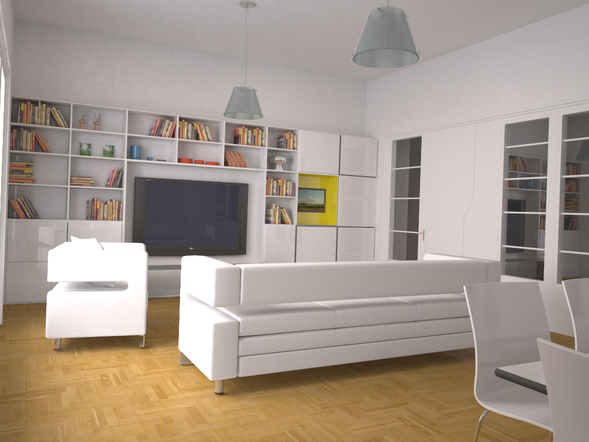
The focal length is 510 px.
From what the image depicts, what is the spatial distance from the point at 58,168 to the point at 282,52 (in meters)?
3.43

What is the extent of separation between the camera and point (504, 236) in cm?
624

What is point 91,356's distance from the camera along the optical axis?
4.10m

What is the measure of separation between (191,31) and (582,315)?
18.7ft

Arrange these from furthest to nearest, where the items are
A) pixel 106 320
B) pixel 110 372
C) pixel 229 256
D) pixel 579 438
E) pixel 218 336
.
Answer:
pixel 229 256, pixel 106 320, pixel 110 372, pixel 218 336, pixel 579 438

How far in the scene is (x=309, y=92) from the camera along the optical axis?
27.3ft

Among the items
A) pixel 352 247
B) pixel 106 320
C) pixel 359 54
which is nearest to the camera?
pixel 359 54

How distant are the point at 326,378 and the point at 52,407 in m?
1.82

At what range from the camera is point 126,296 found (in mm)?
4286

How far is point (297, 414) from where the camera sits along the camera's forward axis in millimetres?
3079

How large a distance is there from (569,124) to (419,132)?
2.36 metres

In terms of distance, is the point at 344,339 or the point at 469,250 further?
the point at 469,250

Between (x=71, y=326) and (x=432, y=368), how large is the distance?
2941 mm

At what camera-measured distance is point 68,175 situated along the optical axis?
250 inches

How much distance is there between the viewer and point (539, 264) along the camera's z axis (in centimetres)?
581

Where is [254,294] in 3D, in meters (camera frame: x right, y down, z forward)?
(-0.26, 0.56, 3.37)

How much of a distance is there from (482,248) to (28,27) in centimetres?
640

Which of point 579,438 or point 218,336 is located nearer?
point 579,438

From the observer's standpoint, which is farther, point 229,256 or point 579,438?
point 229,256

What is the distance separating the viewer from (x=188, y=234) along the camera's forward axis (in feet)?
23.8

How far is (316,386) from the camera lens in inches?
141

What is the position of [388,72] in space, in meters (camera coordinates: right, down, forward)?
(1.51, -2.21, 8.17)

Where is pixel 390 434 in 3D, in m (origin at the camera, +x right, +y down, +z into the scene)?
(0.54, 1.25, 2.83)
